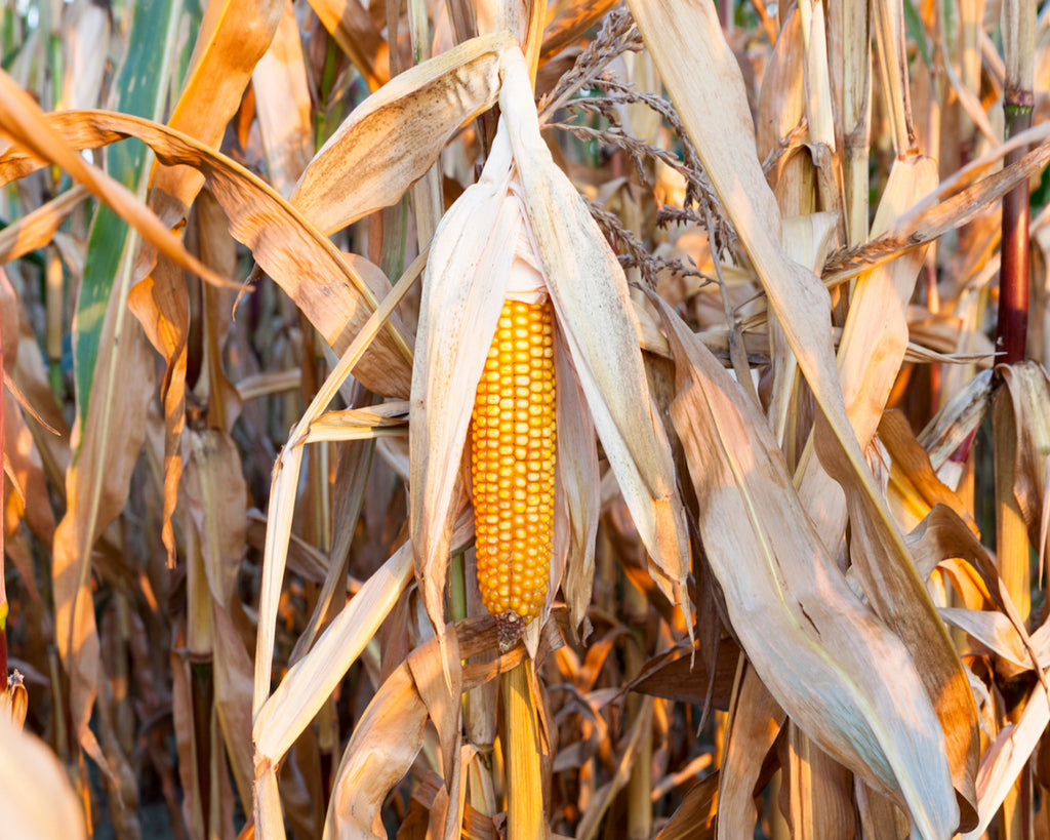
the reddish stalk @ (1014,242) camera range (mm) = 822
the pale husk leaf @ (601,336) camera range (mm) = 596
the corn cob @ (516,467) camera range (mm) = 610
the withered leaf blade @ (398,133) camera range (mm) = 636
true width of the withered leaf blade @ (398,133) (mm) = 50
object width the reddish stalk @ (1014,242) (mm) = 16
